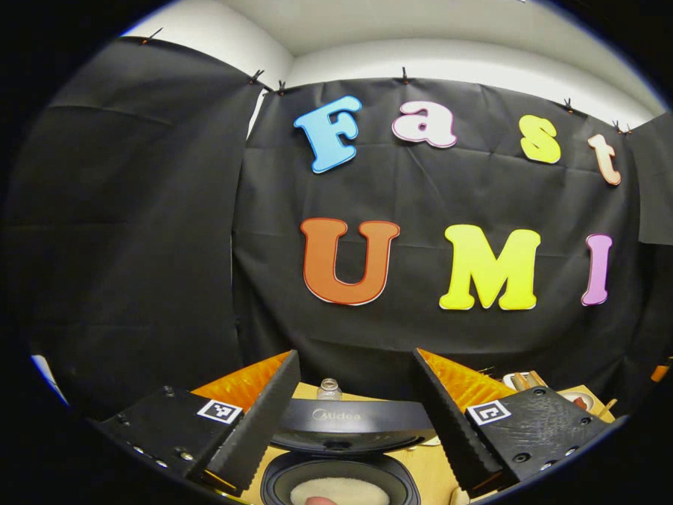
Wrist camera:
Would the surface at (280,262) be more than 100 centimeters from the camera in this shot? Write 1 for yes and 0 for no. 0
Please tell me whether the surface at (480,232) or the surface at (308,96) is farther from the camera. the surface at (308,96)
Which is further into the scene, the surface at (317,171) or the surface at (393,381)? the surface at (317,171)
does the surface at (414,180) sit further than 30 centimeters away from the lens
Write 1 for yes and 0 for no. 1
